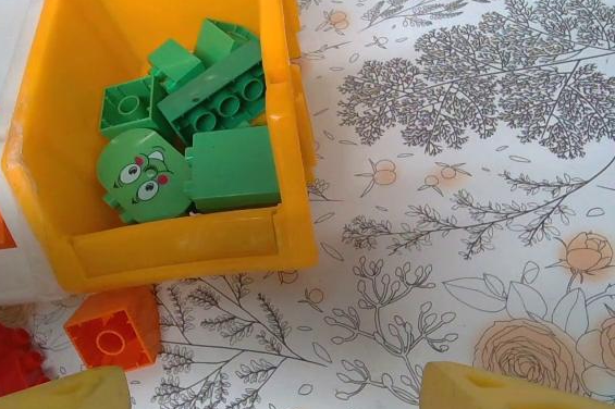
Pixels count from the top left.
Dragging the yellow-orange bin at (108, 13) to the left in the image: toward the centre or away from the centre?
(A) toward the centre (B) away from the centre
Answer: B
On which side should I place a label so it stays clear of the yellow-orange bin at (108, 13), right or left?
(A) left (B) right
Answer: B
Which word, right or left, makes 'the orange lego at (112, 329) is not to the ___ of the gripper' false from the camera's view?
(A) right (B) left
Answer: B
